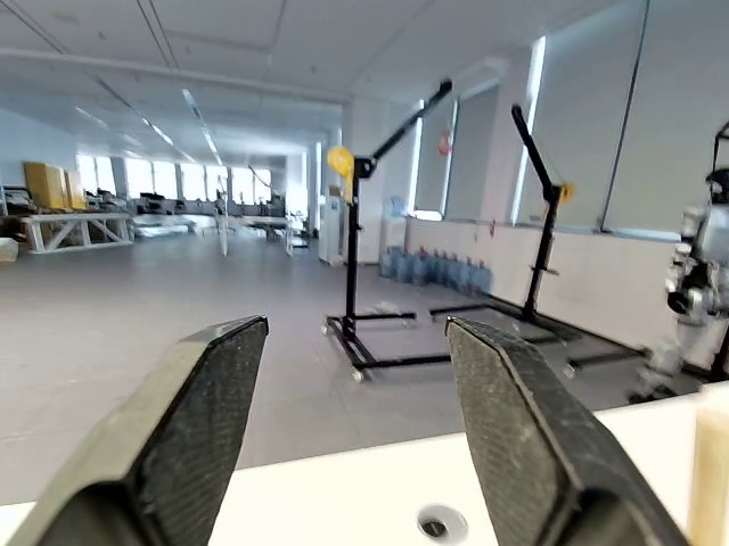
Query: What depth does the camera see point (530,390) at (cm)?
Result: 6.2 cm
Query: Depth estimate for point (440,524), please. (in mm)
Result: 390 mm
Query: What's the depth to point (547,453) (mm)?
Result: 54 mm
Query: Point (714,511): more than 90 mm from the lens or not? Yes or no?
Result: yes
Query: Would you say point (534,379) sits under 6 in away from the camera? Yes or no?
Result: yes
